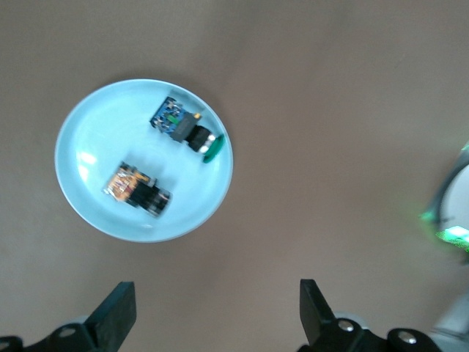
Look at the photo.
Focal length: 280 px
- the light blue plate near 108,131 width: 7.3 in.
